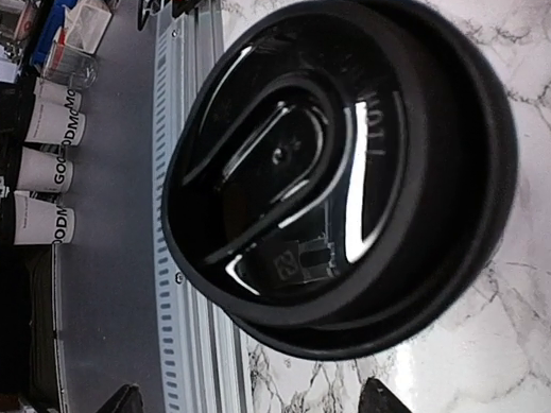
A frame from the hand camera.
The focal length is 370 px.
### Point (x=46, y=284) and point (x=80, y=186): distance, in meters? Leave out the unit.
0.352

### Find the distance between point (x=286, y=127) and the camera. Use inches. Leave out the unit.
3.0

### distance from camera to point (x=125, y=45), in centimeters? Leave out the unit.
50.4

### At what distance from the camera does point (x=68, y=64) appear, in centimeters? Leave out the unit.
57.2

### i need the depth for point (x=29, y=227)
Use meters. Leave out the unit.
0.479

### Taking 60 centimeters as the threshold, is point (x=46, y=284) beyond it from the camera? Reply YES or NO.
YES.

